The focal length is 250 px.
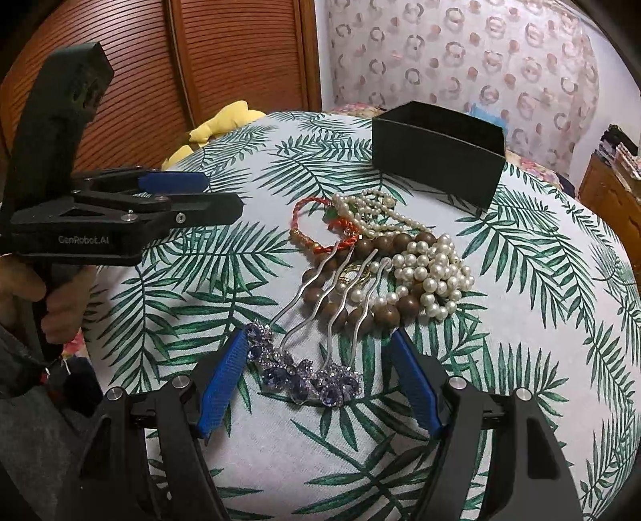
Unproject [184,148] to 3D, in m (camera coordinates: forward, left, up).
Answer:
(0.556, 0.379, 0.340)

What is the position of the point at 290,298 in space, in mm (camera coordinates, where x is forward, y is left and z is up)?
(148, 17, -17)

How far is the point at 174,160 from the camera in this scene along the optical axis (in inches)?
21.58

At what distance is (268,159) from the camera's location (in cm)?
27.4

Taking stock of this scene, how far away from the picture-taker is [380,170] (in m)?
0.236

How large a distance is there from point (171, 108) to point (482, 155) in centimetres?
99.9

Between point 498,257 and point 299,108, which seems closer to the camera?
point 498,257

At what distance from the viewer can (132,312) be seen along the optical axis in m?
0.148

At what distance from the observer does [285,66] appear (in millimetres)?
939

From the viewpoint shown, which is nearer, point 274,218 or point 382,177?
point 274,218

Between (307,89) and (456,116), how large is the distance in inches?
50.17

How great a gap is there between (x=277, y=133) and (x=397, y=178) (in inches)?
8.59

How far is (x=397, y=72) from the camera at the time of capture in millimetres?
1472

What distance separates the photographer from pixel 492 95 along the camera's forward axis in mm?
1158

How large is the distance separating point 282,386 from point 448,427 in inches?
3.19

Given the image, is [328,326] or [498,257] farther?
[498,257]

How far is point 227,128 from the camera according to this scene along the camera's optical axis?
1.972 feet

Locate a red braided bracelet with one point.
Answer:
(316, 224)
